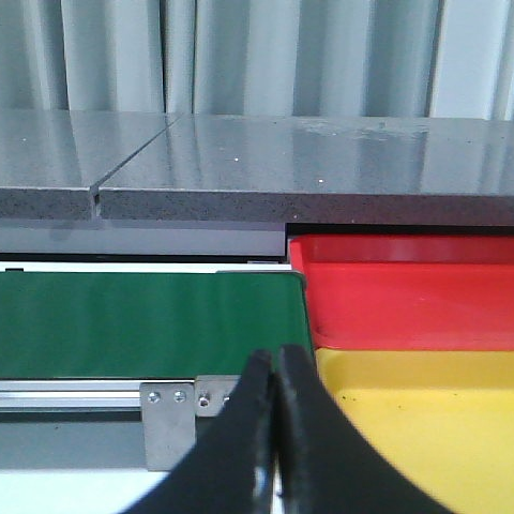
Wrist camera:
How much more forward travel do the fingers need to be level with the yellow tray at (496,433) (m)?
0.21 m
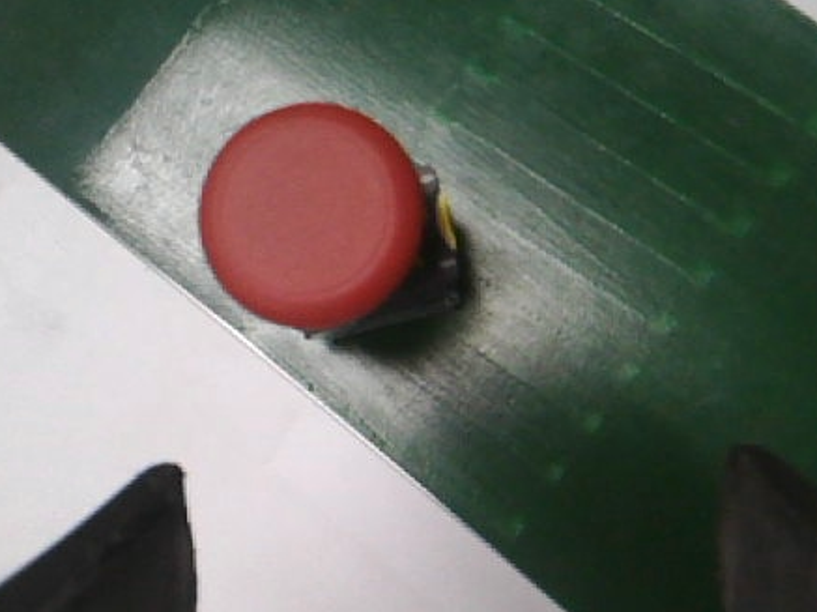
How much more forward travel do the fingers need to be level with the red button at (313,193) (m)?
0.04 m
